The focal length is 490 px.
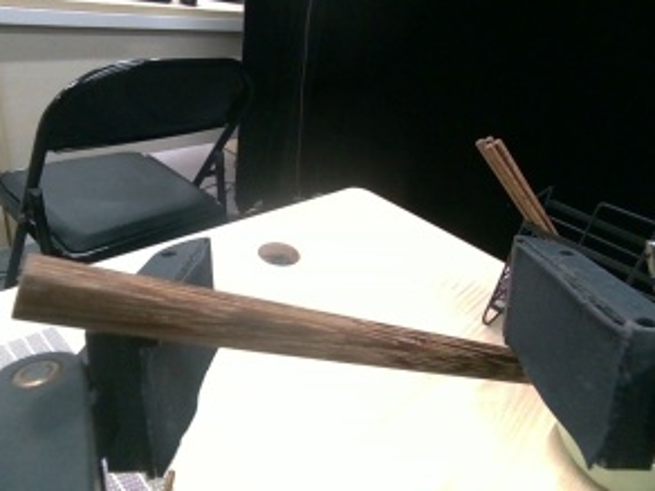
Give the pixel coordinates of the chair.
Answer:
(117, 149)

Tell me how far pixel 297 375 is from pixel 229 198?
4.800 feet

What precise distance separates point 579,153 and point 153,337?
122.6 centimetres

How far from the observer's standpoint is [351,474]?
13.68 inches

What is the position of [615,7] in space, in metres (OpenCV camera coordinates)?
(0.588, -0.486, 0.995)

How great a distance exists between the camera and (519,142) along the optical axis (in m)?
1.203

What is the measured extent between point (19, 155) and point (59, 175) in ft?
1.453

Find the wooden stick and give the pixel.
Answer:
[254,319]

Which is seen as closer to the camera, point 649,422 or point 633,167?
point 649,422

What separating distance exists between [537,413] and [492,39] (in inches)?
39.96

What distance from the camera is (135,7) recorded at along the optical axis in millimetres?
1406

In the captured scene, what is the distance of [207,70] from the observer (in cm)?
87.6

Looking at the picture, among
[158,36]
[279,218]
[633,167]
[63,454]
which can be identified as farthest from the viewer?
[158,36]

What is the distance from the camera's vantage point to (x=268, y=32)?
1.433 metres

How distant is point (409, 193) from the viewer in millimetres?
1482

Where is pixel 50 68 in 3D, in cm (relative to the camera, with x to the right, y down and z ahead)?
(-78.3, -50.0, 133.8)

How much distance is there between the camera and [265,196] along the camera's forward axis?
1779mm

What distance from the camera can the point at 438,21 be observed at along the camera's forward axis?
4.152ft

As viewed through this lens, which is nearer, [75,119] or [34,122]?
[75,119]
